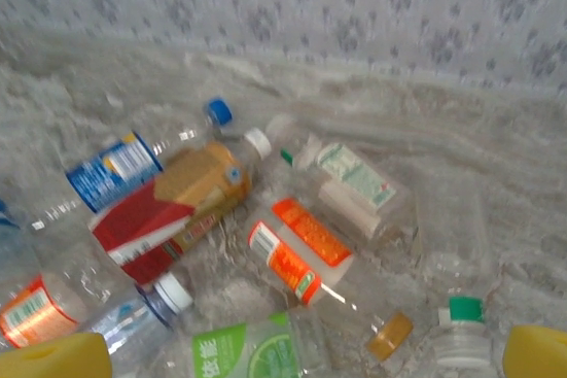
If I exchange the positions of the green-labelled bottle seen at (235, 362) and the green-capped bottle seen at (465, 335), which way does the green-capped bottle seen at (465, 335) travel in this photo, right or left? Left.
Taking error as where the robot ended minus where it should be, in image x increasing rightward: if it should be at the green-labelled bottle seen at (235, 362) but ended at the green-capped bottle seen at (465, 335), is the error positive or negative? Positive.
